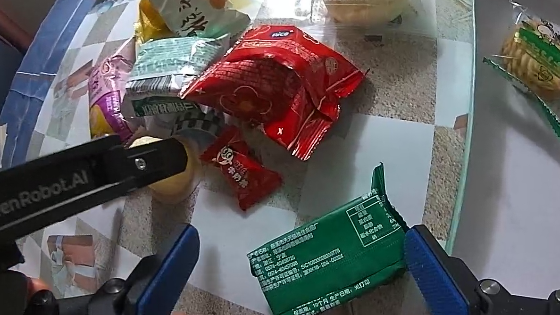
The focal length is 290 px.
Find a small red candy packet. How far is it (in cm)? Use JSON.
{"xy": [250, 180], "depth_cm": 15.7}
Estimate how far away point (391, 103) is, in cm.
15.9
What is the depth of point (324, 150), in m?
0.160
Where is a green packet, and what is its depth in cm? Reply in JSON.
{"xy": [329, 261], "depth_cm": 11.9}
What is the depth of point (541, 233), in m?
0.111
